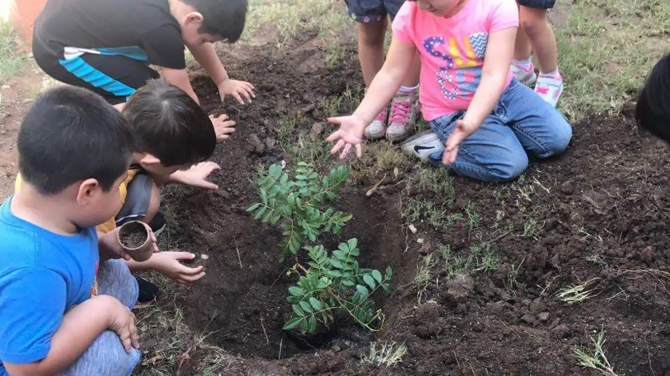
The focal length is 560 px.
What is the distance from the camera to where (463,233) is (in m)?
2.71

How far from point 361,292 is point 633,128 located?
1.81 metres

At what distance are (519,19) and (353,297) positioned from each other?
1.82 m

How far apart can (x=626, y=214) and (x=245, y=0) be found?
2203mm

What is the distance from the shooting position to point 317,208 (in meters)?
2.84

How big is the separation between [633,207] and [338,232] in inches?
53.1

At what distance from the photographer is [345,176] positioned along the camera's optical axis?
266cm

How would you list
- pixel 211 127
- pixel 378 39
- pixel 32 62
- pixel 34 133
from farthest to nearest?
pixel 32 62, pixel 378 39, pixel 211 127, pixel 34 133

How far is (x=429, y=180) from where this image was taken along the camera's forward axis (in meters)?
3.02

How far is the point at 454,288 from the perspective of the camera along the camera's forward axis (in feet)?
7.86

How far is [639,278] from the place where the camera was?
7.35 feet

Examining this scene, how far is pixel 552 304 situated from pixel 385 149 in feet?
4.49

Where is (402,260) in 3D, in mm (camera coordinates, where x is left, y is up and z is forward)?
(-334, -360, 2791)

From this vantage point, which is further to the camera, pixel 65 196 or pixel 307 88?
pixel 307 88

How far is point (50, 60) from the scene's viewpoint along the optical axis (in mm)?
3209

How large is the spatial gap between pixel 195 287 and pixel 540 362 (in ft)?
5.24

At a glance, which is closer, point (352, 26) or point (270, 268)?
point (270, 268)

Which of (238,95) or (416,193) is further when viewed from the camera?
(238,95)

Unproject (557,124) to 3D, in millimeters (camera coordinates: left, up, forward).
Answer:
(-1193, 343, 3010)

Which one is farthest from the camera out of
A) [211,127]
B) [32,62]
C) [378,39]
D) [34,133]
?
[32,62]

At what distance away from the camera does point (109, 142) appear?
1.74 meters

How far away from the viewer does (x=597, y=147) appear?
9.87 feet

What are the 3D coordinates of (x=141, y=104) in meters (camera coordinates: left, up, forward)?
(0.84, 0.36, 2.43)
